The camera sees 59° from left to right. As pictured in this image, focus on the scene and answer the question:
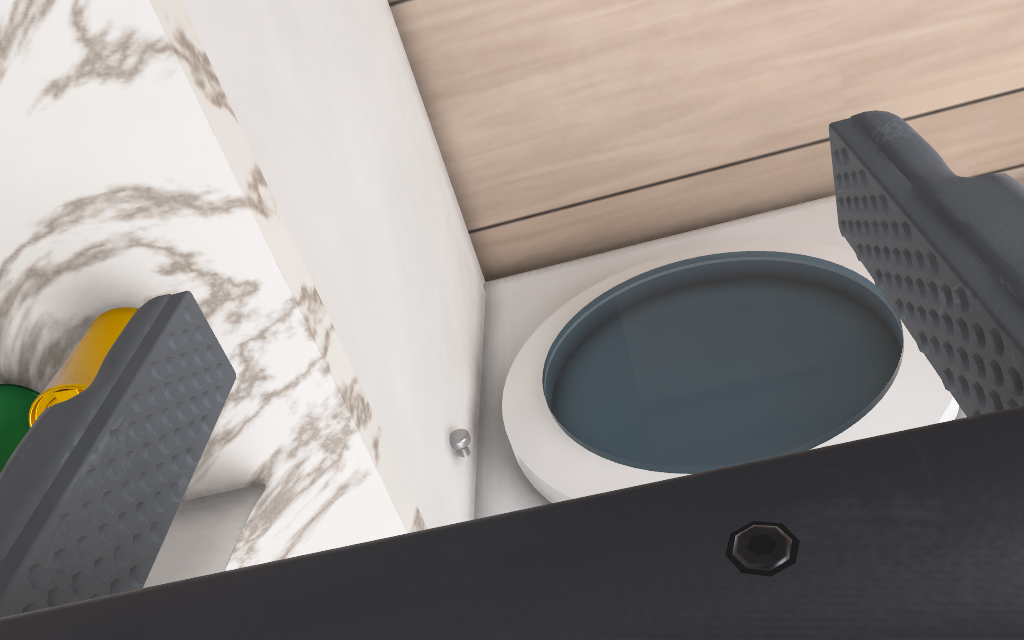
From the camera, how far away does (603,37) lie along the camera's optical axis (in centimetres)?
134.5

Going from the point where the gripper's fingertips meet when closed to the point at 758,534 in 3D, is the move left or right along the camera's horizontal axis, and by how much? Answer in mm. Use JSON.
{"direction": "right", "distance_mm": 18}

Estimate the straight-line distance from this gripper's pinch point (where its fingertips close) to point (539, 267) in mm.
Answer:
1403

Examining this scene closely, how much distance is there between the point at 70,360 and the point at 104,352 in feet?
0.065

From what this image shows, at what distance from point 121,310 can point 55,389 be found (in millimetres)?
82

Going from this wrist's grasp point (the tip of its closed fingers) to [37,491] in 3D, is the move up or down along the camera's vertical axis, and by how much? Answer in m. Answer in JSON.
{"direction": "down", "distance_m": 0.033}

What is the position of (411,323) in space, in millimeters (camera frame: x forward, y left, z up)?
(1002, 112, -4)

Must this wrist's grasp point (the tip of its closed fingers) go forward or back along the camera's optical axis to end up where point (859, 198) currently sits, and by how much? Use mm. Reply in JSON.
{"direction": "back", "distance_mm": 24}

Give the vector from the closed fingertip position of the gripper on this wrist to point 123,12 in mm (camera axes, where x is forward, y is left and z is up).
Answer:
(316, 203, 151)

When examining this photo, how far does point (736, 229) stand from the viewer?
57.43 inches

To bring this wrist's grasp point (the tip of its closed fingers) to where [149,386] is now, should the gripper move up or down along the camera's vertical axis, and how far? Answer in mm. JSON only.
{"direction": "down", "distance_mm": 21}

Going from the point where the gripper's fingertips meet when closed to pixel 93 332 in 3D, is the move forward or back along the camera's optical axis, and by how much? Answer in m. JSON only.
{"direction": "forward", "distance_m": 0.392}

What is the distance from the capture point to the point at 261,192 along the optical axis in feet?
1.818

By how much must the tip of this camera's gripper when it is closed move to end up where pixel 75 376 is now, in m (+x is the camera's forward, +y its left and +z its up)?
(0.350, 0.245, -0.042)

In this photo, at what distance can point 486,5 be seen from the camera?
4.334 ft

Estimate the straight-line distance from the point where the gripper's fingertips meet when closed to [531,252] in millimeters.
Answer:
1389

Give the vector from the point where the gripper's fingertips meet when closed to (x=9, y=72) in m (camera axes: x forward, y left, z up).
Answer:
(0.333, 0.273, 0.124)

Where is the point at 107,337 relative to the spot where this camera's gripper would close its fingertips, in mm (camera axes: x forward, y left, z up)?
(384, 243, -21)

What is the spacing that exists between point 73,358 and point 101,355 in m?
0.017

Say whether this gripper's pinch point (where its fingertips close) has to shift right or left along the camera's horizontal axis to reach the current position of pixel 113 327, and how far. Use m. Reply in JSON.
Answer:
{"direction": "left", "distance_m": 0.243}
